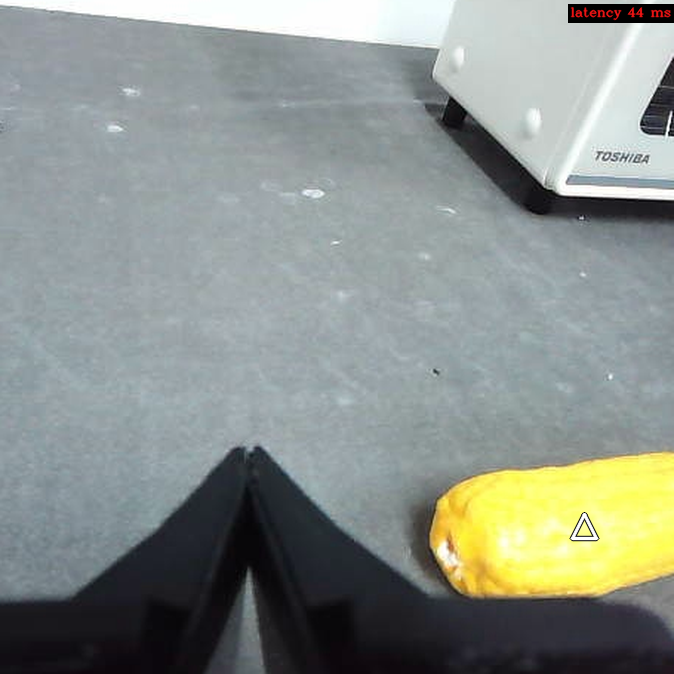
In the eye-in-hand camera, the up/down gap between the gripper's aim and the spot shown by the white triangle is 5.8 centimeters down.
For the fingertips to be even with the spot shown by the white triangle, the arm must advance 6.9 centimeters.
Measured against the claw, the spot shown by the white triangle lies right.
